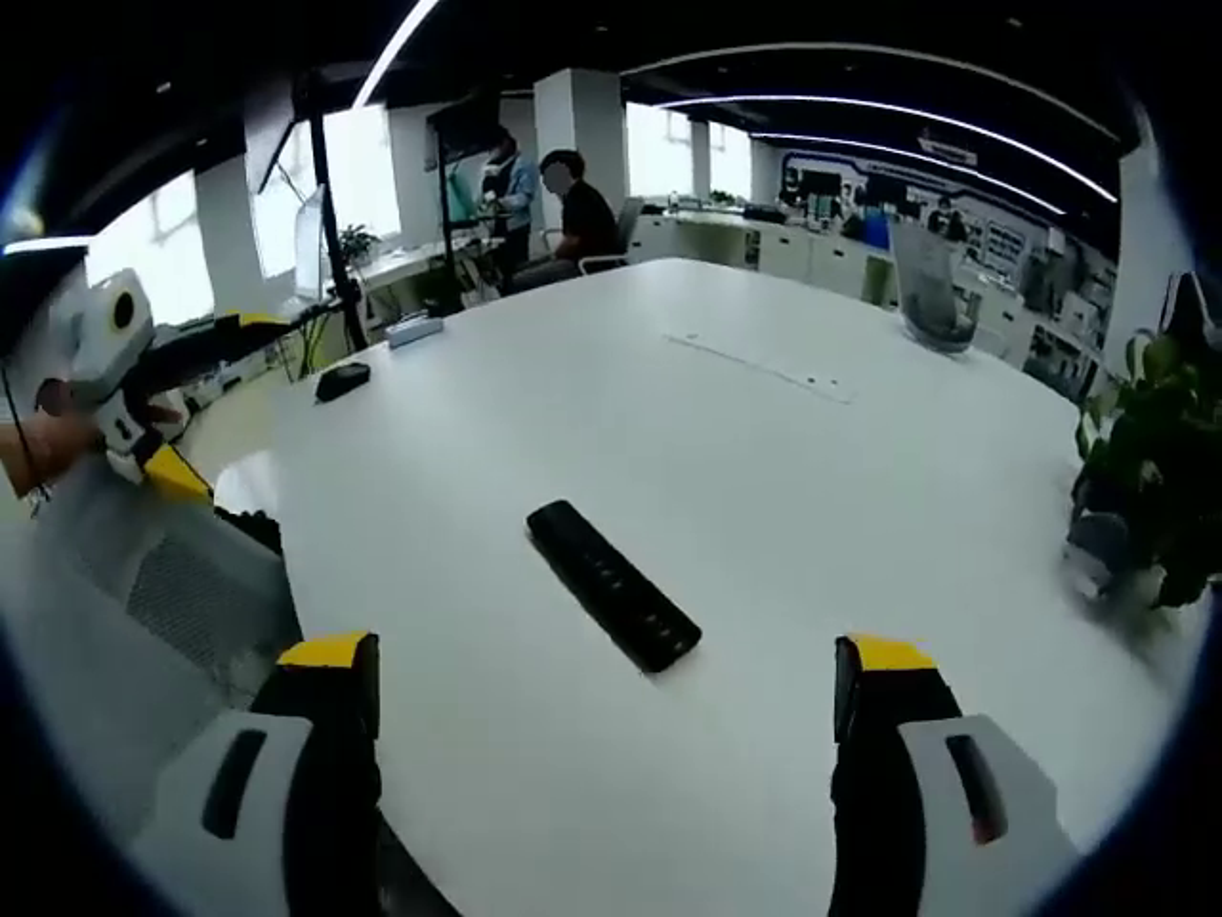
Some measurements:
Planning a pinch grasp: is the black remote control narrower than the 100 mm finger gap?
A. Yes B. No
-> A. Yes
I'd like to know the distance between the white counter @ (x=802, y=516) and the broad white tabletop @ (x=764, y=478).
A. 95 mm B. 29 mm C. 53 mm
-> C. 53 mm
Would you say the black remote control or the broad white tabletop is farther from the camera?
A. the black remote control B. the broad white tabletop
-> B. the broad white tabletop
